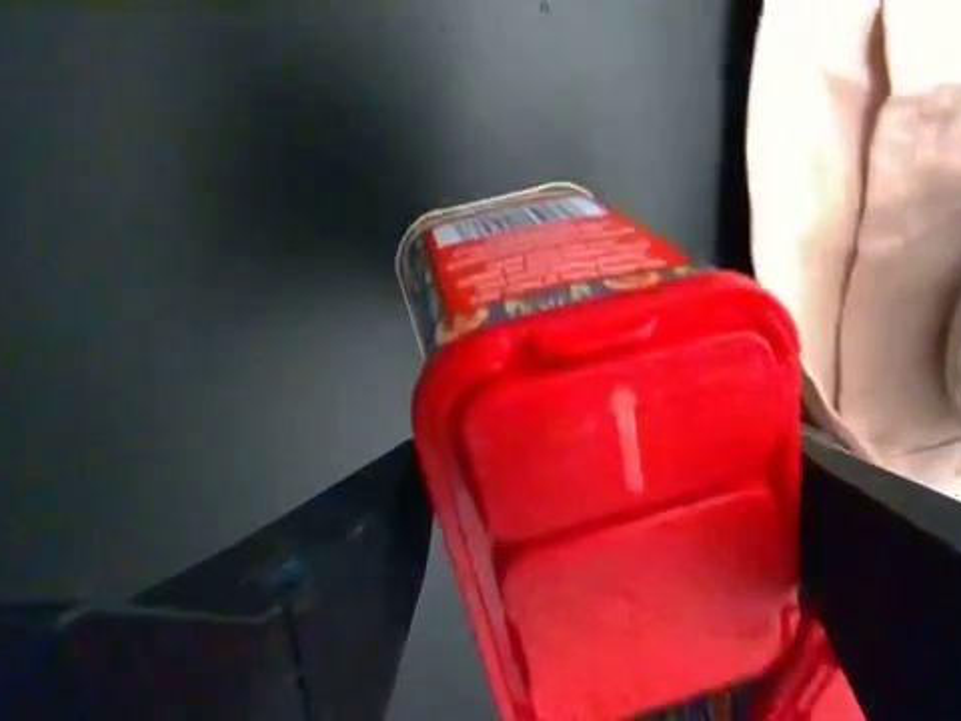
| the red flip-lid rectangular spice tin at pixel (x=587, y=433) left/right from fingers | Left by 0.005 metres |
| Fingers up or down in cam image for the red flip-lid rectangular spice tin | Up |
